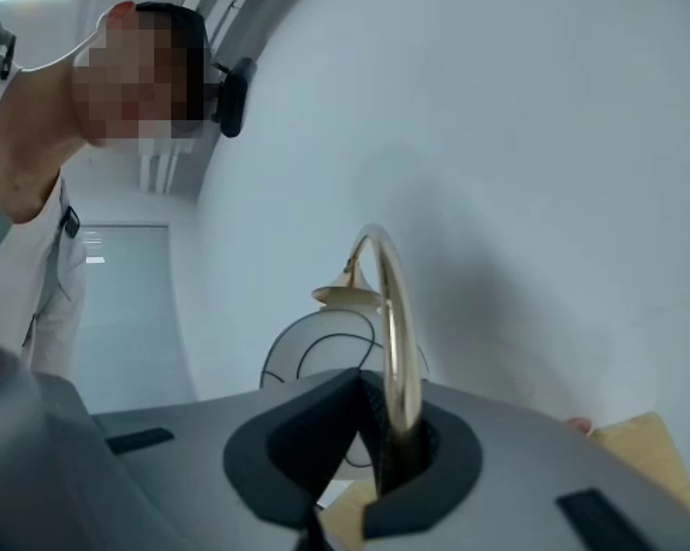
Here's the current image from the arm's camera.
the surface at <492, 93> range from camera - 25.6 cm
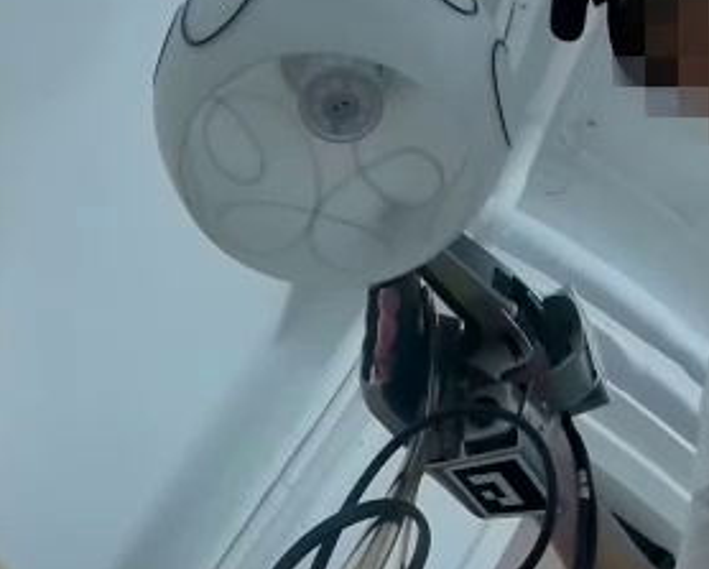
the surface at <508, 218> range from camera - 121.4 cm
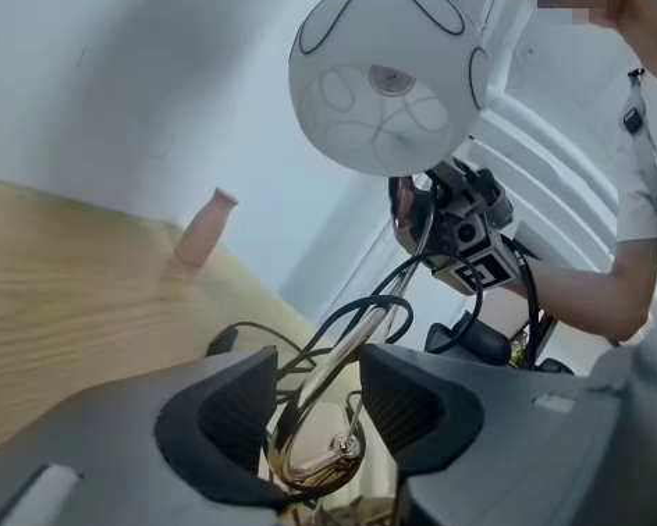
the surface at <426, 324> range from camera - 124.8 cm
